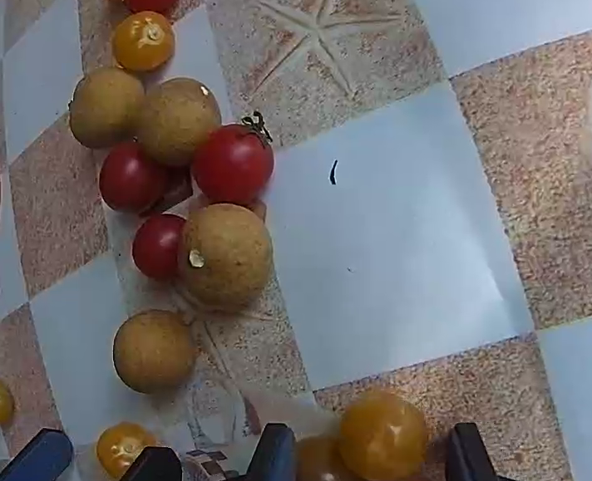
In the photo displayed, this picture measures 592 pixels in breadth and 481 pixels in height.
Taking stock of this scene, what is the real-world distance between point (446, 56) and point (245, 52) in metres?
0.062

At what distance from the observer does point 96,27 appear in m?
0.191

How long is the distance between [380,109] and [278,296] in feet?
0.191

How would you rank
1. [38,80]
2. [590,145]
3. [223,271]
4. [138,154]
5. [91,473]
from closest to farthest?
[590,145]
[223,271]
[138,154]
[91,473]
[38,80]

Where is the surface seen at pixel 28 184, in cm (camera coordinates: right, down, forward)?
(-12.1, -2.8, 20.8)

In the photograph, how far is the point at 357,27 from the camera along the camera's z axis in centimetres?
13.5

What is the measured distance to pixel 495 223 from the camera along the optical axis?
0.379 ft

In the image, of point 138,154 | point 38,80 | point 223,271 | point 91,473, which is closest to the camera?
point 223,271

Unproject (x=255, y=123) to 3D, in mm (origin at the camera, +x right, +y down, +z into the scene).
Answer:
(-11, -32, 136)

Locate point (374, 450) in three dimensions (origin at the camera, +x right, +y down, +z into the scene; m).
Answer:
(0.018, 0.048, 0.110)

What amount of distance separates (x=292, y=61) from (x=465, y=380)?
0.100m

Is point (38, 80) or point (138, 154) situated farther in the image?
point (38, 80)

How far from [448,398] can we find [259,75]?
0.106m

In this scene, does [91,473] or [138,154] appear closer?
[138,154]

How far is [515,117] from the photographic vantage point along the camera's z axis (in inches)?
4.45

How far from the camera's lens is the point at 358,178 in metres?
0.133

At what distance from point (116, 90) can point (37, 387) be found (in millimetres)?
136

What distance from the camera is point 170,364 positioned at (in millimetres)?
140

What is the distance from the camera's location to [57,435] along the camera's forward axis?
0.185 metres

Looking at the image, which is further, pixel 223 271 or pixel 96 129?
pixel 96 129

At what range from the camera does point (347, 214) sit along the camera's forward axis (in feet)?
0.439

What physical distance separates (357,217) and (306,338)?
0.118 feet

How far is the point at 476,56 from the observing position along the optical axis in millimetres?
118
